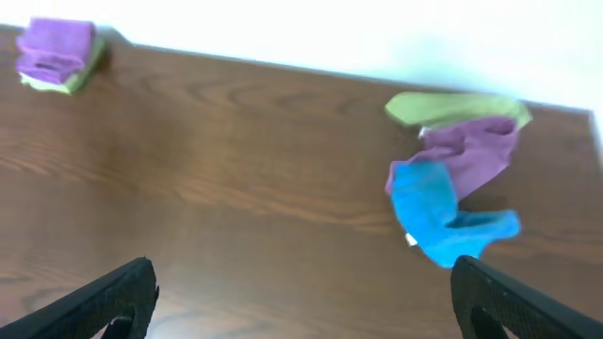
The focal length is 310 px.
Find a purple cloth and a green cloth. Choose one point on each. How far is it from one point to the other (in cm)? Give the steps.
Purple cloth: pixel (472, 145), depth ≈ 56.7 cm
Green cloth: pixel (434, 111), depth ≈ 62.6 cm
Gap in the image plane ≈ 8.6 cm
Depth gap = 62.6 - 56.7 = 5.9 cm
Straight-line distance = √(gap in the image plane² + depth gap²) = √(8.6² + 5.9²) = 10.4 cm
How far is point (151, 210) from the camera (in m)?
0.56
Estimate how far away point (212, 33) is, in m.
0.68
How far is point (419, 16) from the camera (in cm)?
55.0
